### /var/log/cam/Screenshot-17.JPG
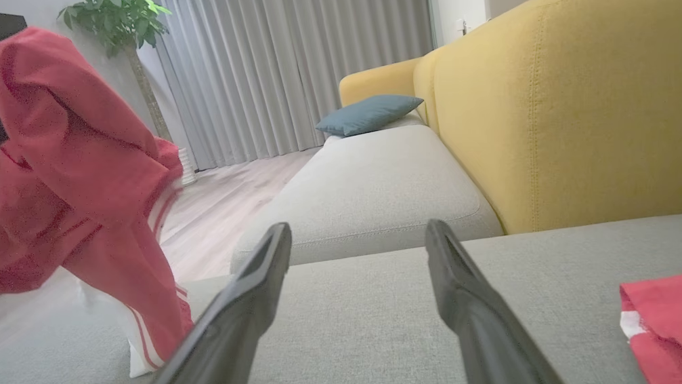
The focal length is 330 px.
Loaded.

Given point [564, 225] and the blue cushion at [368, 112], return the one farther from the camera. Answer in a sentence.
The blue cushion at [368, 112] is farther.
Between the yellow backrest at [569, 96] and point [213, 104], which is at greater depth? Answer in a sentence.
Point [213, 104] is deeper.
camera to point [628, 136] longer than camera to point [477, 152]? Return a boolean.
false
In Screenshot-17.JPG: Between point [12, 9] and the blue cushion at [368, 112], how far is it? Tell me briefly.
Roughly 268.9 centimetres in a straight line.
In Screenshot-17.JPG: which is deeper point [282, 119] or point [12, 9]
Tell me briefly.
Farther: point [282, 119]
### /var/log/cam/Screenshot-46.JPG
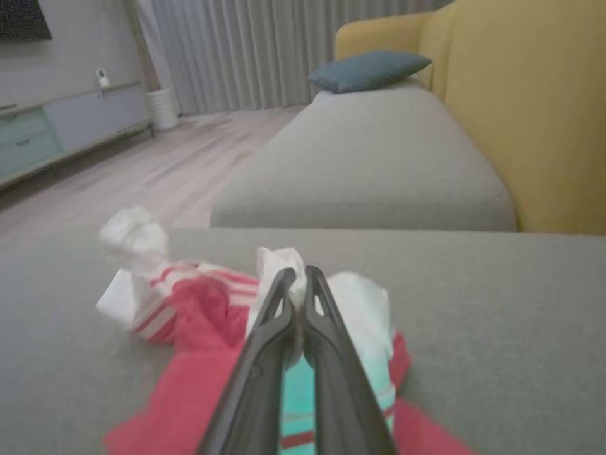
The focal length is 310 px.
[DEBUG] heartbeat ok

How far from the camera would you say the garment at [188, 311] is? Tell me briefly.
17.6 centimetres from the camera.
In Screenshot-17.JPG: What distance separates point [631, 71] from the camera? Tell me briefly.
42.8 centimetres, roughly.
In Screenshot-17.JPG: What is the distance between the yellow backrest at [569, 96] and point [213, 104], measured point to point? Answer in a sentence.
I'd say 401.8 centimetres.
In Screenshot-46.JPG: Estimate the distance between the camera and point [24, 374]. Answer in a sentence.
That's 23.0 centimetres.
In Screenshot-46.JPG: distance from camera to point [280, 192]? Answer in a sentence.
That's 58.4 centimetres.
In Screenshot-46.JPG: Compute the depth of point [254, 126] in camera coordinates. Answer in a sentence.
I'd say 286.1 centimetres.
